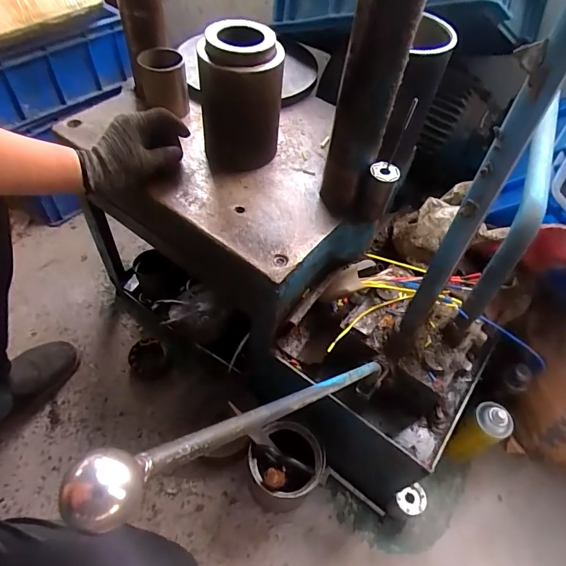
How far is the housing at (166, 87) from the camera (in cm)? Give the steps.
Opposite edges: (167, 47), (176, 116)
Actual span ~ 11.3 cm
Apparent span = sqrt((176 - 167)**2 + (116 - 47)**2) = 70 px
Focal length ~ 410 px
Depth = focal length * actual span / apparent span = 410 * 11.3 / 70 = 66.2 cm
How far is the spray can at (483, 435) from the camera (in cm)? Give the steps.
Opposite edges: (444, 453), (510, 414)
Actual span ~ 14.3 cm
Apparent span = sqrt((510 - 444)**2 + (453 - 414)**2) = 77 px
Depth = focal length * actual span / apparent span = 410 * 14.3 / 77 = 76.1 cm
